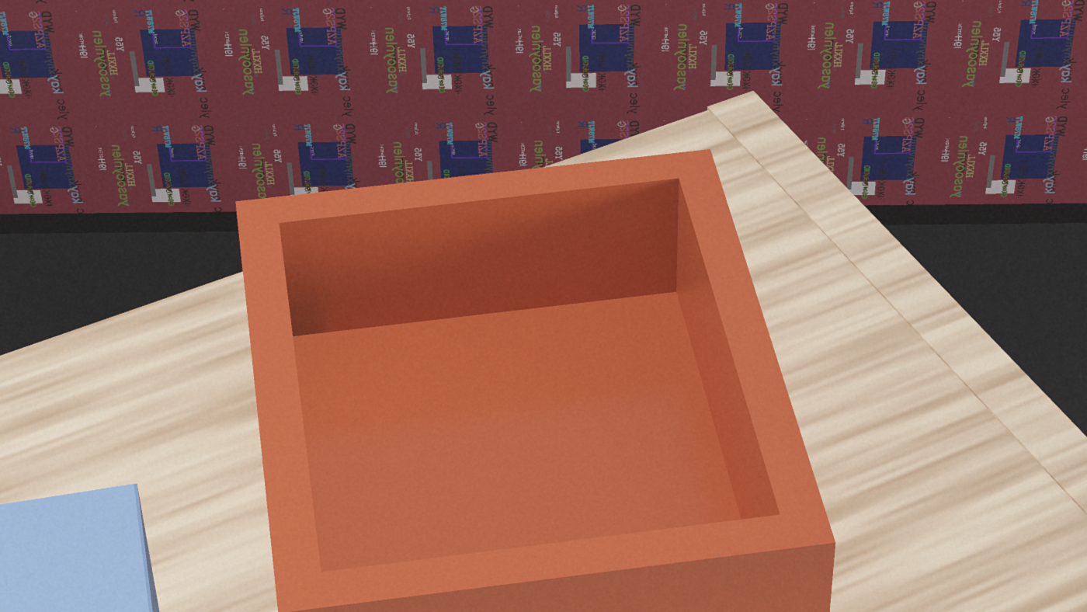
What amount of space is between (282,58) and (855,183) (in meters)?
0.24

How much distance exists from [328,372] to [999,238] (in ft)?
2.79

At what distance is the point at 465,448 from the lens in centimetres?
44.2

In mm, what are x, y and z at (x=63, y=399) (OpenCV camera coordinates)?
(-84, 16, 457)

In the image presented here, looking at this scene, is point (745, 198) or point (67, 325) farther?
point (67, 325)

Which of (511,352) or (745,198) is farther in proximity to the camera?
(745,198)

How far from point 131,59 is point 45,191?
80 millimetres

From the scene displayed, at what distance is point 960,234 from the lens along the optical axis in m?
1.27

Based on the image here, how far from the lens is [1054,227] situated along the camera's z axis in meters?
1.27

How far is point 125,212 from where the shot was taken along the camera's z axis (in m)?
1.08

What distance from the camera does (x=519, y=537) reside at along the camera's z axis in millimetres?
427

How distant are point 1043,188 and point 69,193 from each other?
0.40 metres

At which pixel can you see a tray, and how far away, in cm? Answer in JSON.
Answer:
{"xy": [526, 398], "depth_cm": 45.1}

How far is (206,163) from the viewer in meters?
1.06

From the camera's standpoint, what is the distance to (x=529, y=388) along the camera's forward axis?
45.2cm

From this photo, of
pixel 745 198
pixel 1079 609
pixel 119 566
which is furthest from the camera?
pixel 745 198

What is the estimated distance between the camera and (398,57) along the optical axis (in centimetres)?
102.5

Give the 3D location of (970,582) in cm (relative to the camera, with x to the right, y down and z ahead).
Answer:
(6.9, 4.5, 42.2)
